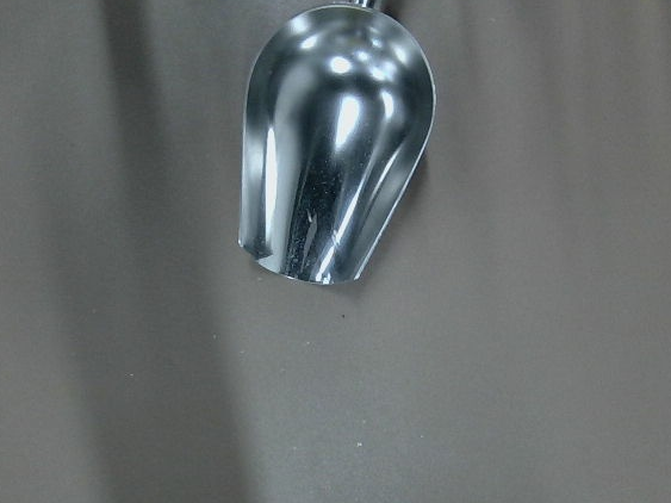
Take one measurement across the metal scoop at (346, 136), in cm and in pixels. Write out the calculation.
Actual size ≈ 9.7 cm
Opposite edges: (243, 132), (427, 140)
Size in the image = √((427 − 243)² + (140 − 132)²) = 184 px
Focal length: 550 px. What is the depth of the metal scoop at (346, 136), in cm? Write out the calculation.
Distance = focal length × actual size ÷ size in the image = 550 × 9.7 ÷ 184 = 29.0 cm
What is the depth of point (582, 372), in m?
0.336
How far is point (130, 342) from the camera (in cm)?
32.5
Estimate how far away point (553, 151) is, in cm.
32.6
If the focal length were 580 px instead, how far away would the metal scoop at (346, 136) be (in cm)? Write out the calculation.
Distance = focal length × actual size ÷ size in the image = 580 × 9.7 ÷ 184 = 30.6 cm
